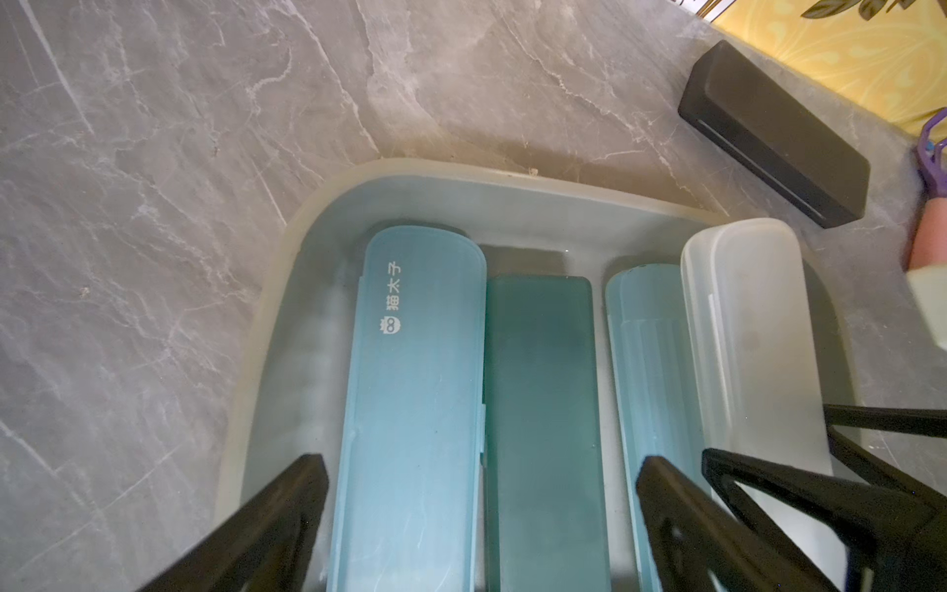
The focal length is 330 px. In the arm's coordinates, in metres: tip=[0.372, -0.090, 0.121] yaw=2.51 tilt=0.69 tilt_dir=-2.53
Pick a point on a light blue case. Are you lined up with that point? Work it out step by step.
Light blue case: at (415, 384)
Where the gripper would land if lowered straight down: (432, 416)
Offset right in the image ≈ -0.010 m
Offset up in the image ≈ 0.017 m
Image right, in the arm's axes = (cos(yaw), sin(yaw)) = (cos(2.51), sin(2.51)) = (-0.807, 0.590)
Image up, in the arm's axes = (-sin(yaw), cos(yaw)) = (-0.590, -0.807)
Move = offset right × image right + offset up × image up = -0.010 × (-0.807, 0.590) + 0.017 × (-0.590, -0.807) = (-0.002, -0.020) m
Goal = tip + move = (0.372, -0.090) + (-0.002, -0.020) = (0.370, -0.110) m
Length of the move = √((-0.002)² + (-0.020)²) = 0.02010 m
Lined up (within 0.02 m)? 0.02010 ≥ 0.02, so no
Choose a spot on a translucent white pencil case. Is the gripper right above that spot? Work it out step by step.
Translucent white pencil case: at (743, 317)
Where the gripper would land if lowered straight down: (432, 416)
Offset right in the image ≈ 0.159 m
Offset up in the image ≈ 0.048 m
Image right, in the arm's axes = (cos(yaw), sin(yaw)) = (cos(2.51), sin(2.51)) = (-0.807, 0.590)
Image up, in the arm's axes = (-sin(yaw), cos(yaw)) = (-0.590, -0.807)
Move = offset right × image right + offset up × image up = 0.159 × (-0.807, 0.590) + 0.048 × (-0.590, -0.807) = (-0.157, 0.055) m
Goal = tip + move = (0.372, -0.090) + (-0.157, 0.055) = (0.215, -0.035) m
Length of the move = √((-0.157)² + 0.055²) = 0.166 m
Lined up (within 0.02 m)? 0.166 ≥ 0.02, so no
